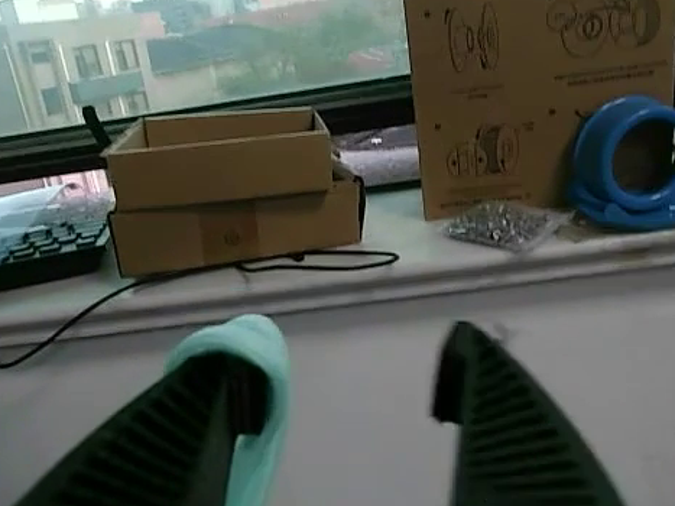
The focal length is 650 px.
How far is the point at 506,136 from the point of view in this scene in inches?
22.54

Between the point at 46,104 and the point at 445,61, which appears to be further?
the point at 46,104

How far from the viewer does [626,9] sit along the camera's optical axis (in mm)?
528

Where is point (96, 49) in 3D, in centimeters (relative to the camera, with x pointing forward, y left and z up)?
(85.2, 32.2, 27.1)

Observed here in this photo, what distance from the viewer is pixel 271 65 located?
2.921ft

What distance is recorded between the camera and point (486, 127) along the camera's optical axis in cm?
56.9

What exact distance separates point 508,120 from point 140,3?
525mm

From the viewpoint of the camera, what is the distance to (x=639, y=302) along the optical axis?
485mm

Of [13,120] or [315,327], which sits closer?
[315,327]

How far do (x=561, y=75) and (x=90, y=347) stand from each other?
43.7cm

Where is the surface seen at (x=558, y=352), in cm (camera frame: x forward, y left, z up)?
(48.2, -15.7, -7.0)

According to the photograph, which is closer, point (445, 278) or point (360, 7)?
point (445, 278)

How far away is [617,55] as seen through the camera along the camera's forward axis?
54.3cm

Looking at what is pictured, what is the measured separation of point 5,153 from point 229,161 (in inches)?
18.73

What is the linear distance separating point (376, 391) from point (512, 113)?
0.859 feet

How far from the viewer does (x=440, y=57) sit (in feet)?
1.788

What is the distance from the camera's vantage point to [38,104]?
0.876 m
